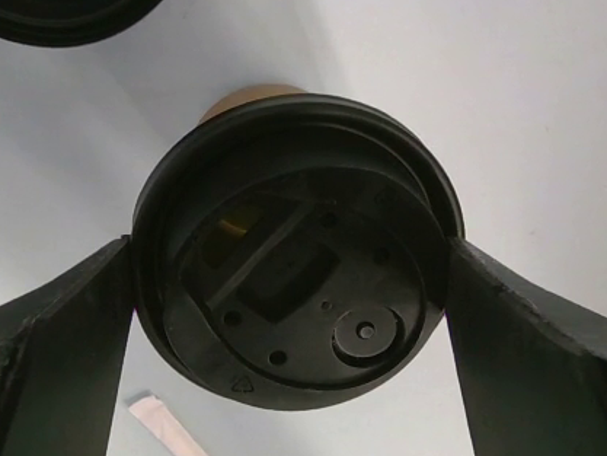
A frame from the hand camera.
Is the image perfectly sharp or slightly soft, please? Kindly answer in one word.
Soft
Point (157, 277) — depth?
It's 14.0 cm away.
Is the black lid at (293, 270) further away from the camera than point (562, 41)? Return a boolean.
false
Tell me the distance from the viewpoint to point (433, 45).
Around 21.6 cm.
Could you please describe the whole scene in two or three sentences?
A cup with a black plastic lid is seen from above, positioned between two dark gripper fingers over a pale surface. Part of another round black object is visible at the top left. A thin, light pinkish strip lies near the bottom left.
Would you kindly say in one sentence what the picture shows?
The picture shows a top-down view of a black-lidded cup between the two fingers of a gripper, above a light surface.
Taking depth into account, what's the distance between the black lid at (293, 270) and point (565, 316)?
Straight line: 6.2 cm.
